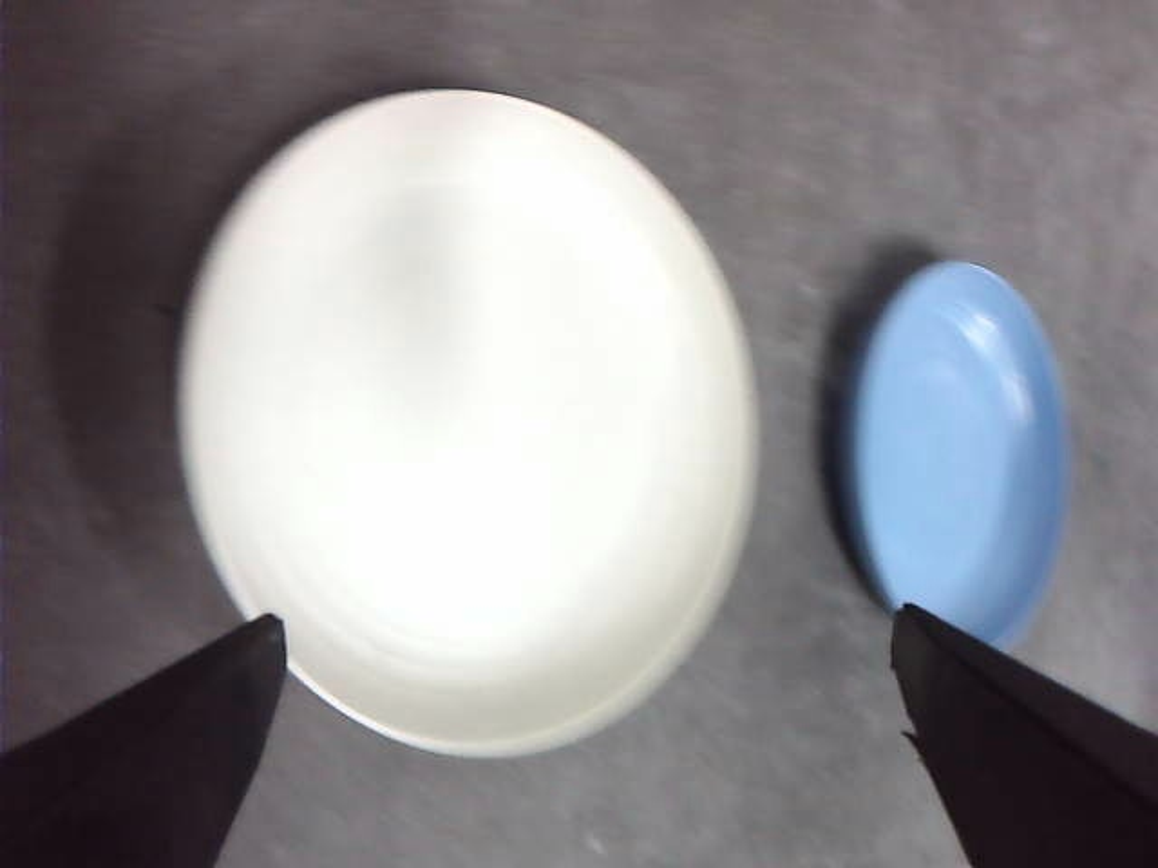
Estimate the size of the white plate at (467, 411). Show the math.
Real size ≈ 20.4 cm
Edge pixels: (447, 91), (488, 753)
Size in pixels = √((488 − 447)² + (753 − 91)²) = 663 px
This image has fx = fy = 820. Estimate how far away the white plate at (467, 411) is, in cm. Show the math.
Distance from the camera = focal length × real size / size in pixels = 820 × 20.4 / 663 = 25.2 cm
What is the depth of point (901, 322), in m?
0.40
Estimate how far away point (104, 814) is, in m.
0.08
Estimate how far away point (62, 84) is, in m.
0.21
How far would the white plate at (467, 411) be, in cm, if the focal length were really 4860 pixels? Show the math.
Distance from the camera = focal length × real size / size in pixels = 4860 × 20.4 / 663 = 149.5 cm
